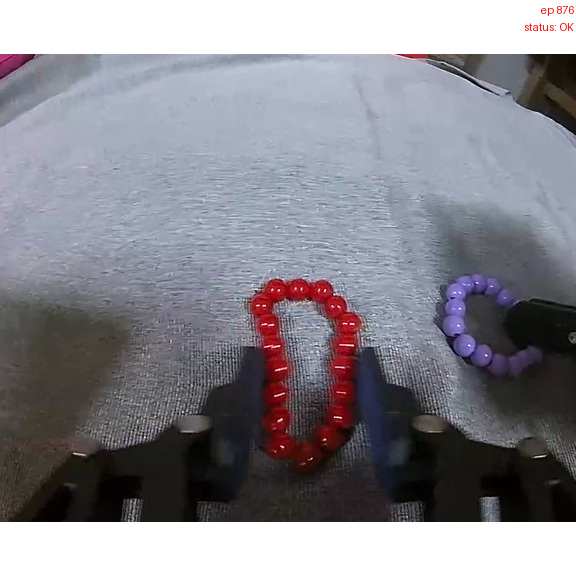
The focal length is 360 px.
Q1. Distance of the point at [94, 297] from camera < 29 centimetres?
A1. Yes.

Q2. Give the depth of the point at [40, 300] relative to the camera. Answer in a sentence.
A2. The camera is 13 centimetres from the point at [40, 300].

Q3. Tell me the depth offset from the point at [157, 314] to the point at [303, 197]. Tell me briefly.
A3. Approximately 5 centimetres.

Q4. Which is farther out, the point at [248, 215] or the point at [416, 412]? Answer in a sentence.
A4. The point at [248, 215] is farther.

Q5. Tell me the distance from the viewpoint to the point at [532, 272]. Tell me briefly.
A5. 17 centimetres.

